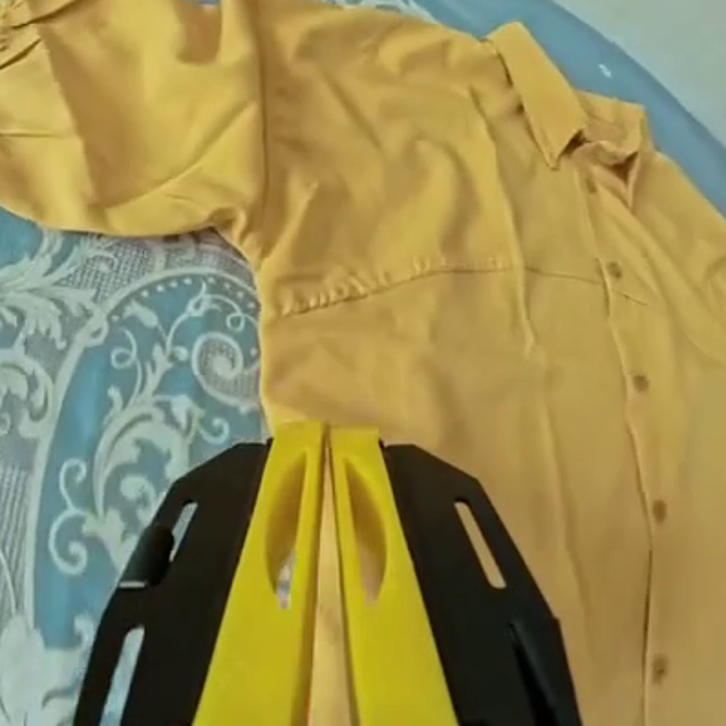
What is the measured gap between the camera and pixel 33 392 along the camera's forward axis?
0.605ft

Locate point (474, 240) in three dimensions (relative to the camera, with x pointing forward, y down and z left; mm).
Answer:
(319, -78, -70)

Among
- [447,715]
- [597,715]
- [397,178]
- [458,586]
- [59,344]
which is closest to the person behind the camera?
[447,715]

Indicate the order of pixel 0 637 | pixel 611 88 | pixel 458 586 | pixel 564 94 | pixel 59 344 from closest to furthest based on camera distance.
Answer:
1. pixel 458 586
2. pixel 0 637
3. pixel 59 344
4. pixel 564 94
5. pixel 611 88

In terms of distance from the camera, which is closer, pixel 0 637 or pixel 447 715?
pixel 447 715

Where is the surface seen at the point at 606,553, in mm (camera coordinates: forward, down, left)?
(278, 109, -149)

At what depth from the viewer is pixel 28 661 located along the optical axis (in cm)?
14.3

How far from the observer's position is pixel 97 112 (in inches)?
9.34

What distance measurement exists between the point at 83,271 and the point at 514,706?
23.3 centimetres

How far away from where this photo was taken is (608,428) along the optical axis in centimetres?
31.9

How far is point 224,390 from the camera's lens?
0.221m

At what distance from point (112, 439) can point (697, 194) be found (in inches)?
24.98

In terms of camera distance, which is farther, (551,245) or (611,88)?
(611,88)

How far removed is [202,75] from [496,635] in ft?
0.962

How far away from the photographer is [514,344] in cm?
30.6

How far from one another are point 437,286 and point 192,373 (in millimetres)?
144

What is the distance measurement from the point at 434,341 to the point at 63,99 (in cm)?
23.4

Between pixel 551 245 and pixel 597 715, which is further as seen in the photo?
pixel 551 245

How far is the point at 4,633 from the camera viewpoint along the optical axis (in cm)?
14.3

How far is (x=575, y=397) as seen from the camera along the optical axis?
0.315 meters

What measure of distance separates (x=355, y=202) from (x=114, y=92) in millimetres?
152

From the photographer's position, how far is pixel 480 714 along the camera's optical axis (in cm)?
5.8

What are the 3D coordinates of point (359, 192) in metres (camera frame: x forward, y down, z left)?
(0.295, -0.099, 0.001)
